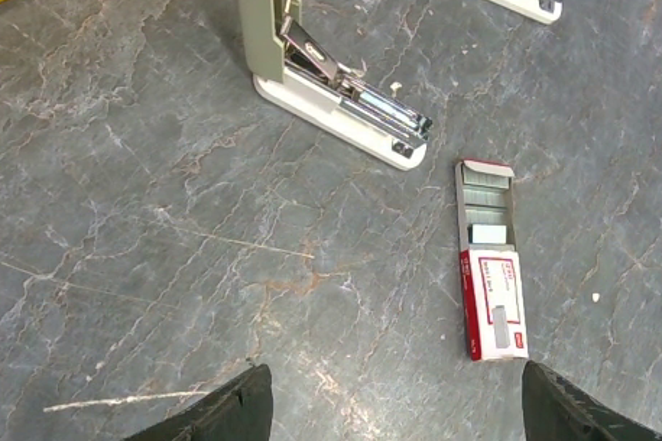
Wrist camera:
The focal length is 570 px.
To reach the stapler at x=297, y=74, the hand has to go left.
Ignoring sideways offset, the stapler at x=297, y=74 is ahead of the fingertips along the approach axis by 19.2cm.
